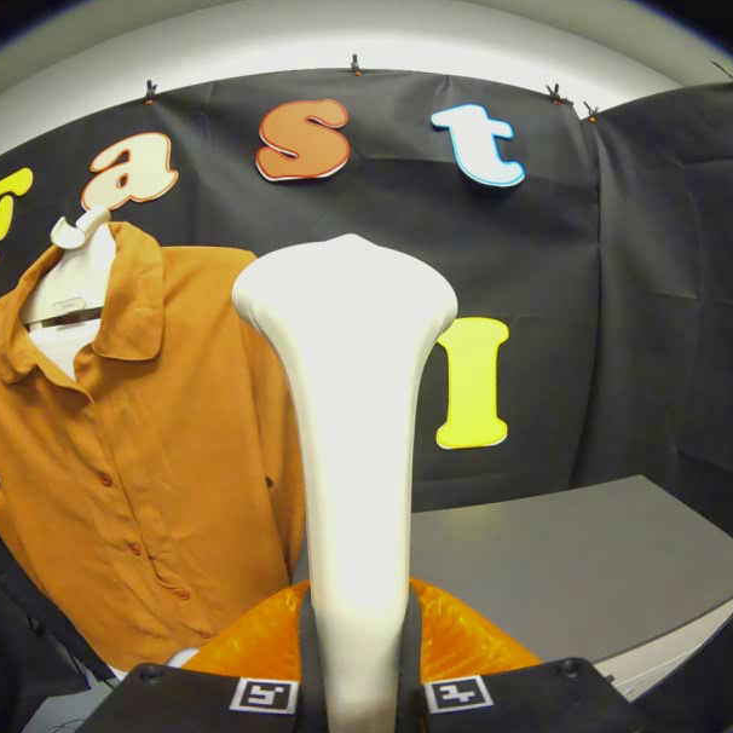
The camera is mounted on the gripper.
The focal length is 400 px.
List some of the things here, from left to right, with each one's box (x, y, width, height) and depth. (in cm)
orange letter: [81, 132, 97, 78], 57.7 cm
orange letter: [255, 99, 96, 82], 61.7 cm
blue and white letter: [431, 104, 94, 83], 62.8 cm
yellow letter: [437, 317, 72, 133], 78.4 cm

